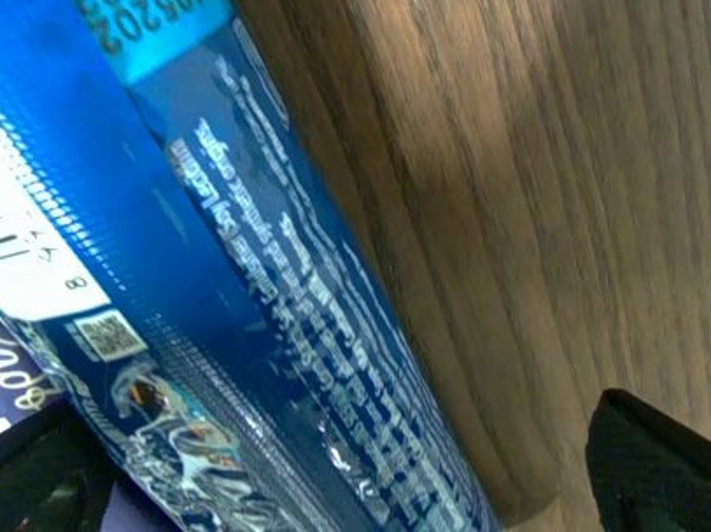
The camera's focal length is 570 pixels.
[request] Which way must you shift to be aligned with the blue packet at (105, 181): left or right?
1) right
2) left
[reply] 2)
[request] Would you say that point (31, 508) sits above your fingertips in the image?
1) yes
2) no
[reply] 2)
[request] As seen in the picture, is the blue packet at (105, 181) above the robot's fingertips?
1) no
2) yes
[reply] 2)
